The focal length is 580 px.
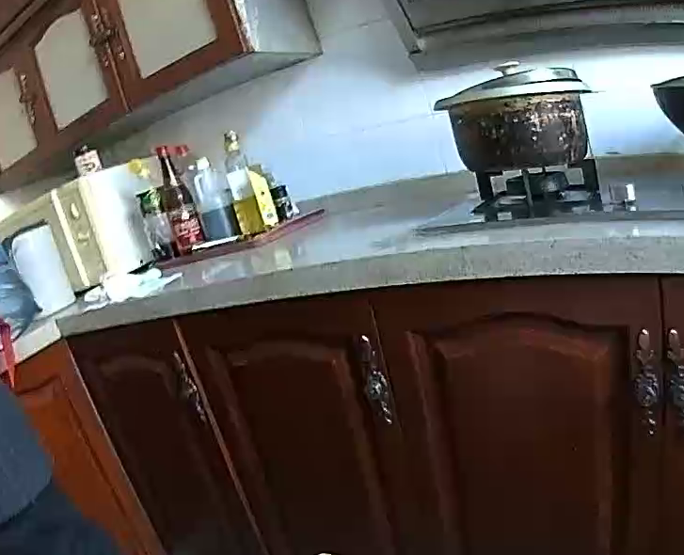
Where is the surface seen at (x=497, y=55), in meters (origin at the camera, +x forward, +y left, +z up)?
(1.163, -0.324, 0.496)

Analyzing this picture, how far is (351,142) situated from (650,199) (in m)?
0.785

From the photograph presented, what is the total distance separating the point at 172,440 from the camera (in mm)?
1172

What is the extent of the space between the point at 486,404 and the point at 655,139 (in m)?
0.707

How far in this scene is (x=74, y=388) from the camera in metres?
1.235

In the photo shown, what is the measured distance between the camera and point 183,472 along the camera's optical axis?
1192 mm

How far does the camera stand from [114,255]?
1.382m

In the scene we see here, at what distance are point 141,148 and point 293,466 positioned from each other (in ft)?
3.760

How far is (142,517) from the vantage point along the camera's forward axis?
134.6cm

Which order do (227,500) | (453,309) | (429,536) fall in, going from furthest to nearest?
1. (227,500)
2. (429,536)
3. (453,309)

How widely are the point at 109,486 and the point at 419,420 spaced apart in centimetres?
85.2

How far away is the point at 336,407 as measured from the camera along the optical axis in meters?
0.931

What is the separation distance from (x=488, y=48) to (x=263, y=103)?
0.585 meters

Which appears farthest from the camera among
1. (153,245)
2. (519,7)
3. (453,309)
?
(153,245)

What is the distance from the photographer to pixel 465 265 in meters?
0.731

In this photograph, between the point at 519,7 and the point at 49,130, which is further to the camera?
the point at 49,130

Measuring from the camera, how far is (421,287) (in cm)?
78.9

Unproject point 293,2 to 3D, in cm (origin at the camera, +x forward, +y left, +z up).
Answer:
(127.0, 10.2, 66.8)

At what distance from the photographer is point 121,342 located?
1140 mm

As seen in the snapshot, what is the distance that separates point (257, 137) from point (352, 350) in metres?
0.835

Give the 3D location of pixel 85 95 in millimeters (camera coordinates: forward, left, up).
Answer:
(1352, 630, 511)

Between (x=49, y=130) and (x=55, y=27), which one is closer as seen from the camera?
(x=55, y=27)

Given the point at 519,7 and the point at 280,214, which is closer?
the point at 519,7
